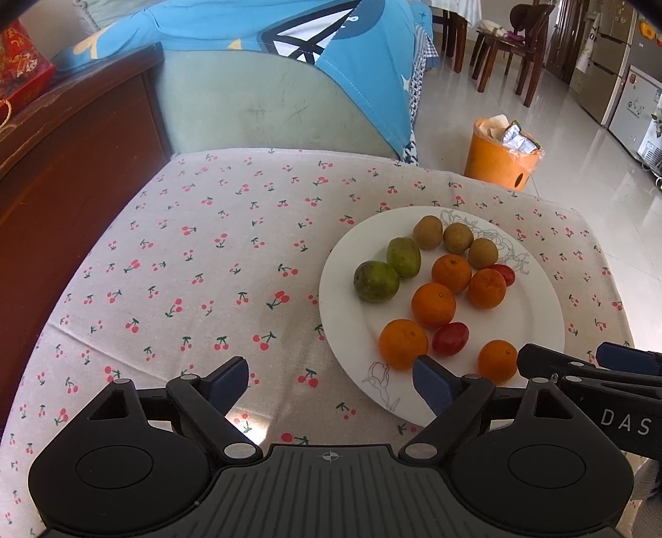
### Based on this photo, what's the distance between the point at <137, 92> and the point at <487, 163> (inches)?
roughly 28.4 in

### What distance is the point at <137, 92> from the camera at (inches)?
roughly 10.6 in

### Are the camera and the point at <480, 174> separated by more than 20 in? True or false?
true

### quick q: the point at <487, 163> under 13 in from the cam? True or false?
false

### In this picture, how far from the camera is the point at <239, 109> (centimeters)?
roughly 31.7 cm

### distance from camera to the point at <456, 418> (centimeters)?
roughly 7.1 cm

